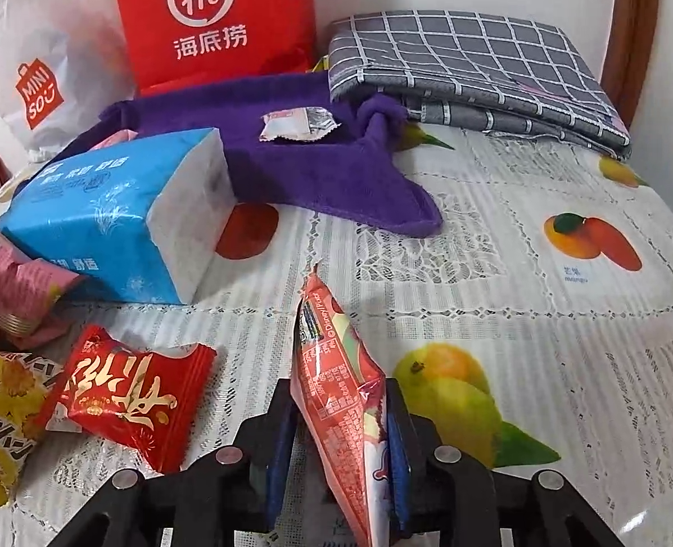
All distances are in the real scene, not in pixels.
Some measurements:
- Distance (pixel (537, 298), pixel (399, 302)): 71 mm
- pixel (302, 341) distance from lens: 118 mm
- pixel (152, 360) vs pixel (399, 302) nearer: Pixel (152, 360)
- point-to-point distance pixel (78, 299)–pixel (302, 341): 150 mm
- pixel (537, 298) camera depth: 152 mm
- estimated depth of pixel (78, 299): 164 mm
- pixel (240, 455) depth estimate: 74 mm
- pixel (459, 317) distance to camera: 147 mm
